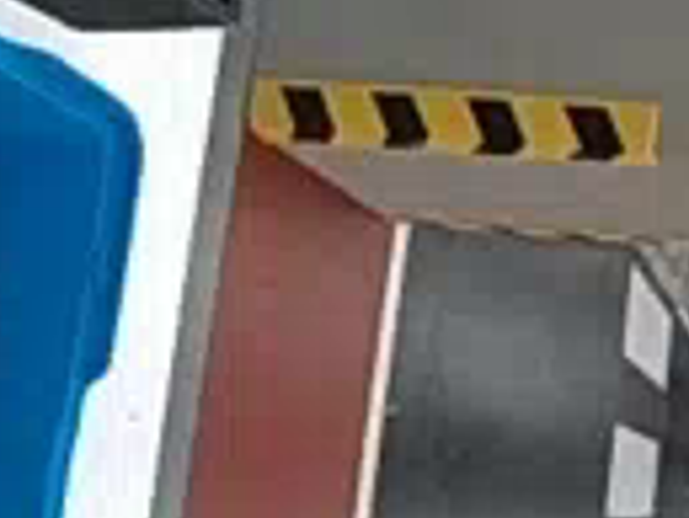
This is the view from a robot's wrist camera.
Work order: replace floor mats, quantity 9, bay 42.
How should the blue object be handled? Approach it slowly and grip it gently, since only part of it is in view.
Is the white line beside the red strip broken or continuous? The white line beside the red strip is continuous where it can be seen.
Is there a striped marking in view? Yes, there is.
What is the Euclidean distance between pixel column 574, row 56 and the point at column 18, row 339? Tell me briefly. 1.79 m or so.
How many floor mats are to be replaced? The work order calls for 9 floor mats.
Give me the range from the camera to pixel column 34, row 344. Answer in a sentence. It's roughly 0.54 m from the lens.
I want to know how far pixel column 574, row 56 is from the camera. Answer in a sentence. The camera is 2.18 m from pixel column 574, row 56.
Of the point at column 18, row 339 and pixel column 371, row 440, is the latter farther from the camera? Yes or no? Yes.
